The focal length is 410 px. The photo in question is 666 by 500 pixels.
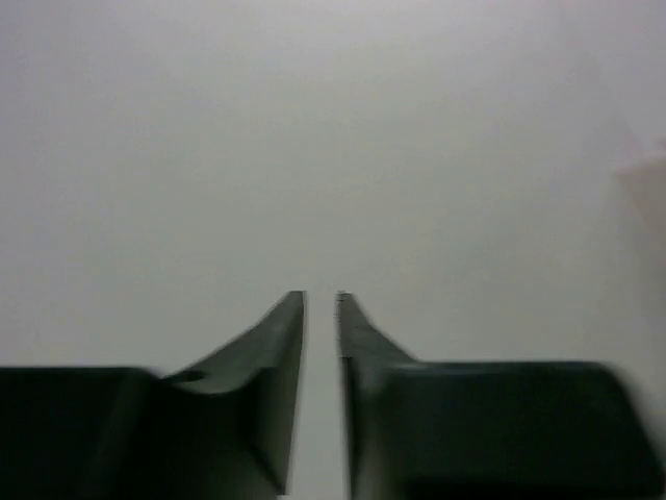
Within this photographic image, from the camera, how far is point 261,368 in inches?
3.13

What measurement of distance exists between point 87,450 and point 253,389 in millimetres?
37

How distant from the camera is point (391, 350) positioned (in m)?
0.092

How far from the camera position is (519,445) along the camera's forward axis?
30 mm

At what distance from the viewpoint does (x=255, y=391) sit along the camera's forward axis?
66 mm

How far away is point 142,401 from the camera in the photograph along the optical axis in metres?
0.033

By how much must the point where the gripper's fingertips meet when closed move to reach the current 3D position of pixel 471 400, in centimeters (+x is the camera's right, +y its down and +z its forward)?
(1.7, -0.5, -11.7)

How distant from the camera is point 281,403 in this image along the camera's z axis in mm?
91

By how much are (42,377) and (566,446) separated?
4.2 cm

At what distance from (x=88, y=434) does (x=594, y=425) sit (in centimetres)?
3.8

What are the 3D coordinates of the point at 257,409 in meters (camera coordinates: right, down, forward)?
(-0.013, 0.025, 0.065)

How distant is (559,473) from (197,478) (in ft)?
0.126

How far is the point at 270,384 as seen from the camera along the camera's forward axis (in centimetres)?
7.6

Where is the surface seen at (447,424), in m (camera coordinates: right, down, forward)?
(0.009, 0.013, 0.031)

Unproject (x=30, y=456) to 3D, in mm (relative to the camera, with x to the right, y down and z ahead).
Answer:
(-22, 15, 30)

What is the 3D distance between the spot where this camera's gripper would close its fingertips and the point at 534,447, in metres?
0.122

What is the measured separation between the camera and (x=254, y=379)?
0.071 metres

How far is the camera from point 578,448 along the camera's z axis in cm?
3.0
